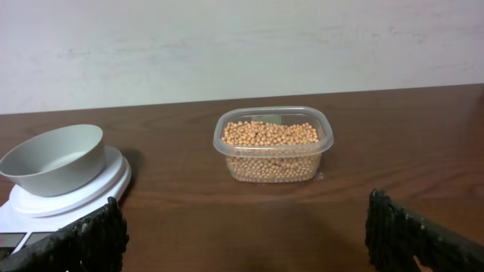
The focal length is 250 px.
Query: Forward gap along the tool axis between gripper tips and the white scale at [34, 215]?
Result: 6.1 inches
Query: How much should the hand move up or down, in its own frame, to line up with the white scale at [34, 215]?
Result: 5.6 inches down
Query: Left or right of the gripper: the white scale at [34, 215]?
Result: left
